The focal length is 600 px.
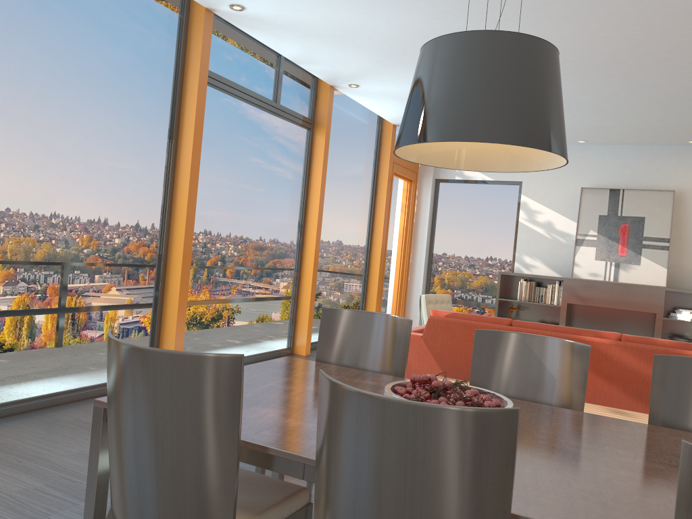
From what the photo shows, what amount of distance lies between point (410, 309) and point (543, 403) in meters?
7.29

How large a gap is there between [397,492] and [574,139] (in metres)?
8.28

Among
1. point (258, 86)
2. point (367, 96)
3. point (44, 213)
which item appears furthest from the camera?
point (367, 96)

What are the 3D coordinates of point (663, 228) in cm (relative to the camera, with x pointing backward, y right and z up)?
(-818, 433, 36)

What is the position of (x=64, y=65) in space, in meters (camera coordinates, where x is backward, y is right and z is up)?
(-4.04, -1.90, 1.27)

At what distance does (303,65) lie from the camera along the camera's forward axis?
6.26 meters

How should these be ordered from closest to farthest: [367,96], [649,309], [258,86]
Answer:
[258,86], [367,96], [649,309]

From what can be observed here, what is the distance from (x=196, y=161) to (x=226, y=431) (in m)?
3.78

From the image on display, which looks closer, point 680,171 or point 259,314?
point 259,314

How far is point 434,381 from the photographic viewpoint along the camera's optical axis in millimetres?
2019

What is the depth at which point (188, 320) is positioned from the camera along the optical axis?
5376mm

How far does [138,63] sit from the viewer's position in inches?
181

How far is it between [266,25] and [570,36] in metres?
2.54

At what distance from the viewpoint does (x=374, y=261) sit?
8723 millimetres

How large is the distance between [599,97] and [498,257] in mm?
3480

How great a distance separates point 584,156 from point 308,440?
8271 mm

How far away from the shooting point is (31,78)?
383cm

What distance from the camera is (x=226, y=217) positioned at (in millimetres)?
5728

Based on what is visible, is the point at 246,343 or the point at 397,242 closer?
the point at 246,343

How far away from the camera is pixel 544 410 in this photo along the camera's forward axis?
2320 mm

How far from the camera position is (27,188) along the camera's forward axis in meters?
3.87

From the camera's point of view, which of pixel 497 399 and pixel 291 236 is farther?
pixel 291 236

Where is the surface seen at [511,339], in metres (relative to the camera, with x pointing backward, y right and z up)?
(-2.65, 0.73, -0.38)
